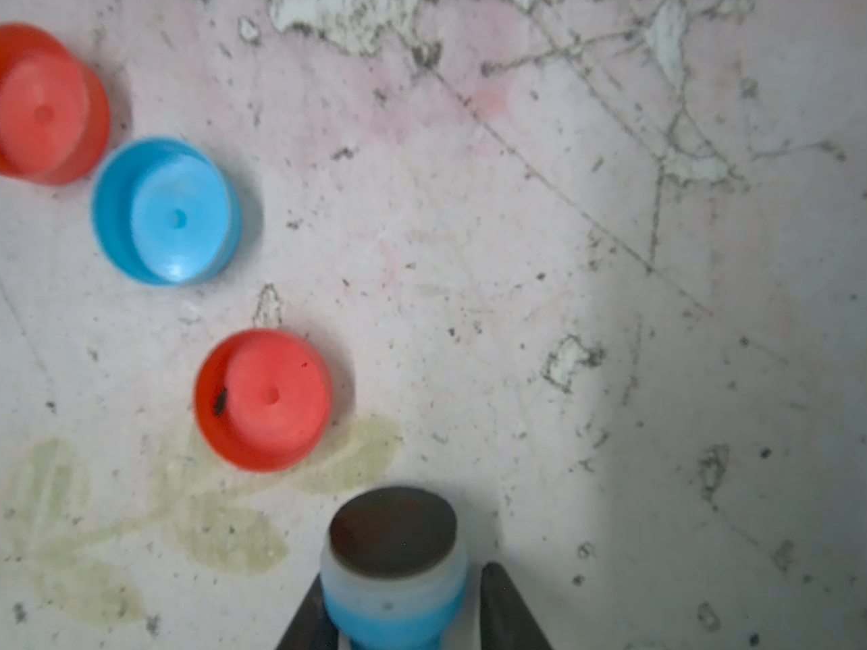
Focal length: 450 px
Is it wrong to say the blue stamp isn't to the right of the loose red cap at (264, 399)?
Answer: Yes.
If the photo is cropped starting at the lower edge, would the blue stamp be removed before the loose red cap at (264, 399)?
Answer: Yes.
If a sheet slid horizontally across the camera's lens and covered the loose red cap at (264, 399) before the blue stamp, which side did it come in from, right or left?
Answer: Left.
